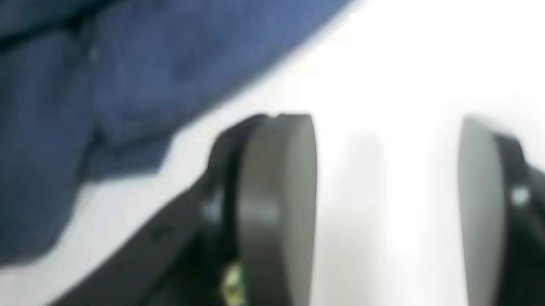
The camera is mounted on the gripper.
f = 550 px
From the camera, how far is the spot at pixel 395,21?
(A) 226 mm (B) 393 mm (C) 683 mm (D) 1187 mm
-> A
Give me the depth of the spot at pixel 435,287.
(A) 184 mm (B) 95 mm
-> A
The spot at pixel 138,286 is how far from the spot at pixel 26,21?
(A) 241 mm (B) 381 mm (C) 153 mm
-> A
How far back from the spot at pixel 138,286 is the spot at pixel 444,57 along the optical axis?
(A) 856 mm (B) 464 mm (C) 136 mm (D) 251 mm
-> C
